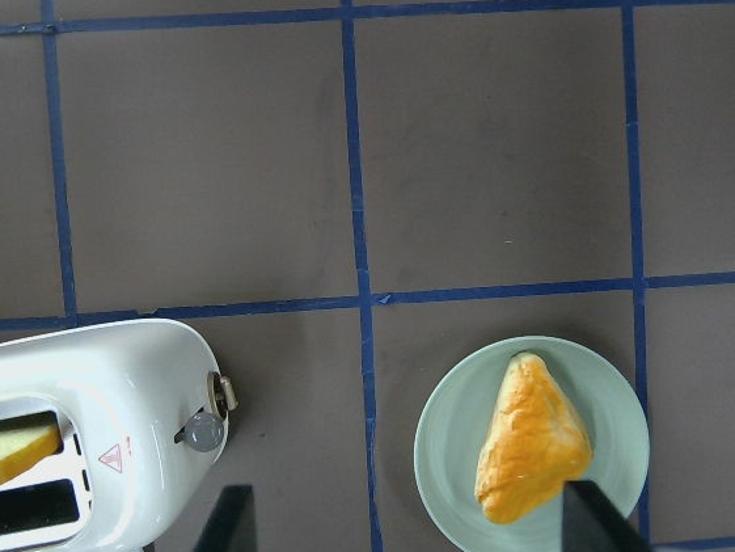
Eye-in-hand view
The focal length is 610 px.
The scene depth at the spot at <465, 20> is 50.7 cm.
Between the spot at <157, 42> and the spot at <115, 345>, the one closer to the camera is the spot at <115, 345>.
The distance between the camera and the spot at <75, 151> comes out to 49.7 cm.
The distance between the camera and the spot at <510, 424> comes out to 48.7 cm.
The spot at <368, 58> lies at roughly 50.5 cm from the camera.
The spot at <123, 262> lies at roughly 50.3 cm from the camera.
